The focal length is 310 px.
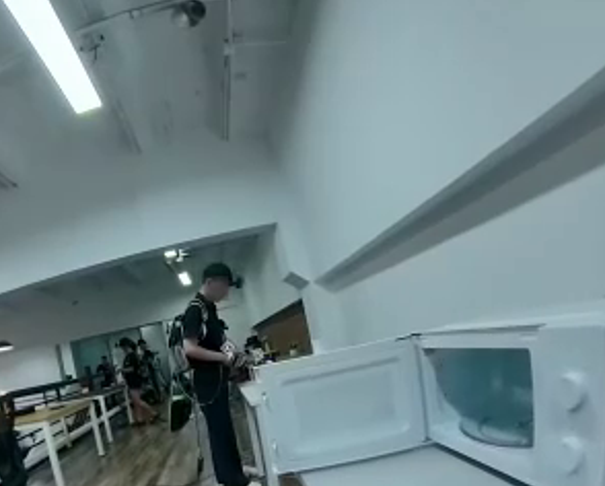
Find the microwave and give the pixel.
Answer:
(550, 400)

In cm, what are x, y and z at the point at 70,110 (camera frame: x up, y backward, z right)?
(135.5, -235.4, -189.7)

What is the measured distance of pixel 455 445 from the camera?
1.848ft

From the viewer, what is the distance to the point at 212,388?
5.872 feet

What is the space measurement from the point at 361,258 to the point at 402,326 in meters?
0.574

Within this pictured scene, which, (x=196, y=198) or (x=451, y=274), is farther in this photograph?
(x=196, y=198)

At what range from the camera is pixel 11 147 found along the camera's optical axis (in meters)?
2.264

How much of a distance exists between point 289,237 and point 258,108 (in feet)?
4.308

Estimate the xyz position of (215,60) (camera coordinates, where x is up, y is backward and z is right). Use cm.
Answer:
(154.3, -255.4, -60.5)

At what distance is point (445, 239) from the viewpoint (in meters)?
1.652

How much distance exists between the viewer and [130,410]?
12.802ft

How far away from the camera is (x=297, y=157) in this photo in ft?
9.591

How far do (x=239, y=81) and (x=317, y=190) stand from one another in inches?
46.04

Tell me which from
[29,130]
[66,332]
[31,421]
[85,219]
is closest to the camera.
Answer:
[31,421]

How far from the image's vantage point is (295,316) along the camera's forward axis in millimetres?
3801

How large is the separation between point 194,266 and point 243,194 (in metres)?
2.021

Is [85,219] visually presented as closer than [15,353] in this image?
Yes

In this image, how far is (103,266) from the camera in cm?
277.2
